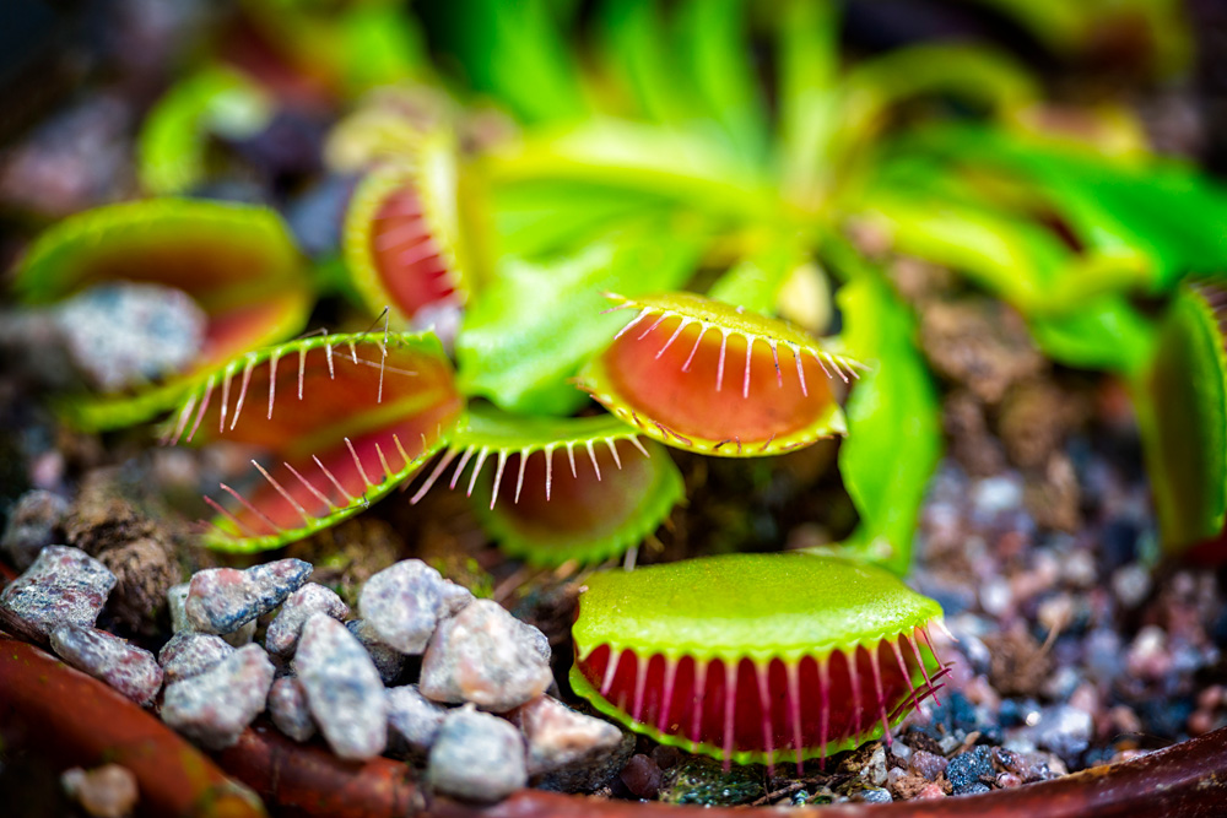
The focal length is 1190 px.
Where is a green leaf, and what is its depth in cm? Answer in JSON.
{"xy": [886, 422], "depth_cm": 8.0}
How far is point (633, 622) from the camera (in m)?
0.06
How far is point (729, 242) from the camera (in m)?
0.10
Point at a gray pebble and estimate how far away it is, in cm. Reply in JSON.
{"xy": [130, 332], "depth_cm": 8.6}
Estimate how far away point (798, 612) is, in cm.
6.4
